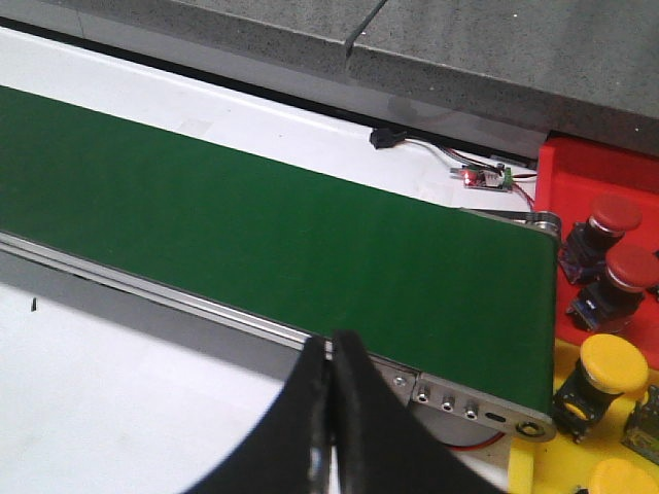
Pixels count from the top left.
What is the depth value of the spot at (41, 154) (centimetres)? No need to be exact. 41 centimetres
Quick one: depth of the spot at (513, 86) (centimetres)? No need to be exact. 49 centimetres
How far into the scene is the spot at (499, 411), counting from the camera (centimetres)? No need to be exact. 29 centimetres
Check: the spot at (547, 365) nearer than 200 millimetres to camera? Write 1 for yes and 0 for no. 0
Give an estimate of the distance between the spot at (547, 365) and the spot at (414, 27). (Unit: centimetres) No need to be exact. 40 centimetres
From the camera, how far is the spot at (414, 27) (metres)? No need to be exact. 0.56 metres
